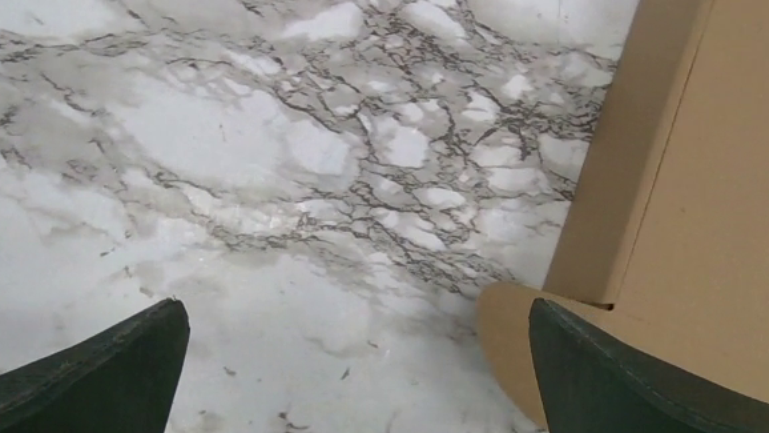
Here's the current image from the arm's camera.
The cardboard at pixel (749, 252) sits on which side of the fingers, left or right? -> Right
How far is the cardboard at pixel (749, 252) in front of your fingers, counting only the gripper's forward direction? -> Around 7.6 cm
